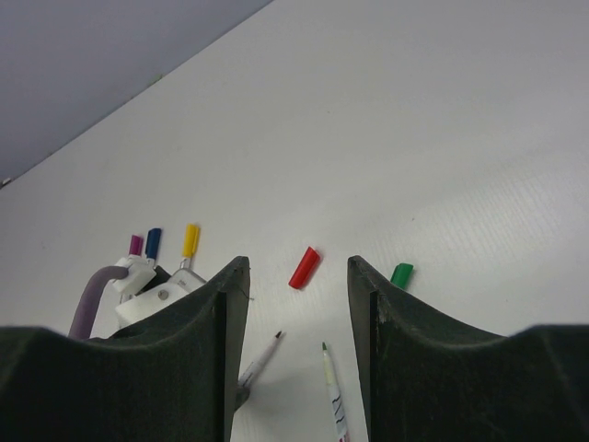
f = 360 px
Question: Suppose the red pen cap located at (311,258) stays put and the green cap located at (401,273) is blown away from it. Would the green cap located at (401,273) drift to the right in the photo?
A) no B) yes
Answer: B)

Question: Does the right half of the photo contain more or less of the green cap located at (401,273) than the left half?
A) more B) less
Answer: A)

